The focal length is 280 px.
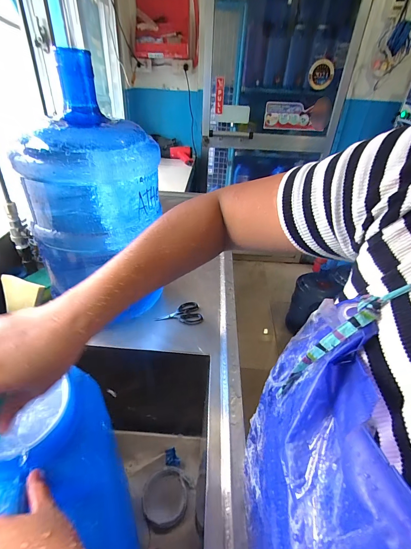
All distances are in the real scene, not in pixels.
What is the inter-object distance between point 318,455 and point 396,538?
5.9 centimetres

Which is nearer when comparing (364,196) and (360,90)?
(364,196)

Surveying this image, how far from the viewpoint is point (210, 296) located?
752mm

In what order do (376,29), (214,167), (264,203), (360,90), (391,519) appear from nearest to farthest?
1. (391,519)
2. (264,203)
3. (376,29)
4. (360,90)
5. (214,167)

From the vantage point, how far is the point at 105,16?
1440 mm

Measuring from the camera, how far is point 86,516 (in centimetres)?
29.2

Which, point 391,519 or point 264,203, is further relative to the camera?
point 264,203

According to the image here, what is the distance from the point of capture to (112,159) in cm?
43.9

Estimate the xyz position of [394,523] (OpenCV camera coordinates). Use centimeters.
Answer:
(8.8, 11.6, 13.2)

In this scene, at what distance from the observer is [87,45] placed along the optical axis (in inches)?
55.64

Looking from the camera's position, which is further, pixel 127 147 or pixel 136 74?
pixel 136 74

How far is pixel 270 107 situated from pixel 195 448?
6.123 feet

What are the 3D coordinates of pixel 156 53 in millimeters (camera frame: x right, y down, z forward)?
(-301, -1354, 1733)

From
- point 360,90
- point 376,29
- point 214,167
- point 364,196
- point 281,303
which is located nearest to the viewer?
point 364,196

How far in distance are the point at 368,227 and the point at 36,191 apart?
463 mm

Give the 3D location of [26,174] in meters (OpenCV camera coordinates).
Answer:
(-0.274, -0.152, 0.432)

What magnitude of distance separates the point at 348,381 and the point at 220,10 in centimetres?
252.2

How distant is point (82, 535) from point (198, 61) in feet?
7.20

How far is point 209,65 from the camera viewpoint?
1.97 metres

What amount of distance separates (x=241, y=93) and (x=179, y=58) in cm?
96.3

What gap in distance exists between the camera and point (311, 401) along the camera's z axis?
19.4 cm

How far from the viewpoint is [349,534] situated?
0.480 feet

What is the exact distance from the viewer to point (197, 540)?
1.992 feet
